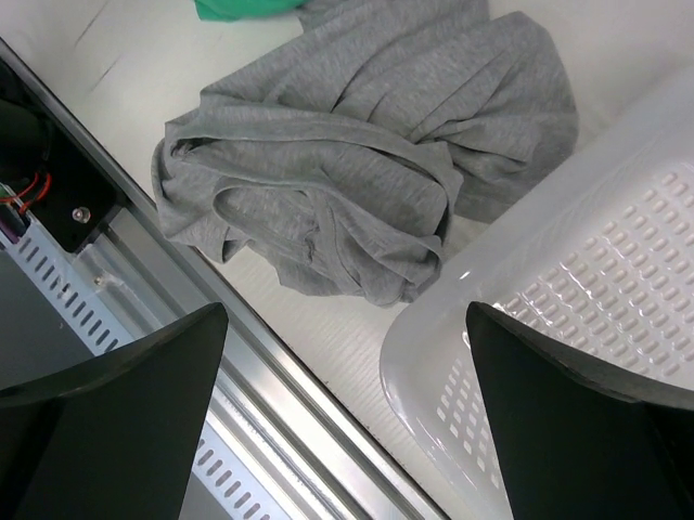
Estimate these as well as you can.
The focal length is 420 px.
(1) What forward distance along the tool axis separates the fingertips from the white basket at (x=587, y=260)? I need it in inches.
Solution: 4.0
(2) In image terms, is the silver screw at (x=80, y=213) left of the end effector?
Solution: yes
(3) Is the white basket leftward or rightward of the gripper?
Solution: right
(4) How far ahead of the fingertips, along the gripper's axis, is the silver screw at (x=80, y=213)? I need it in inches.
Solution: 6.7
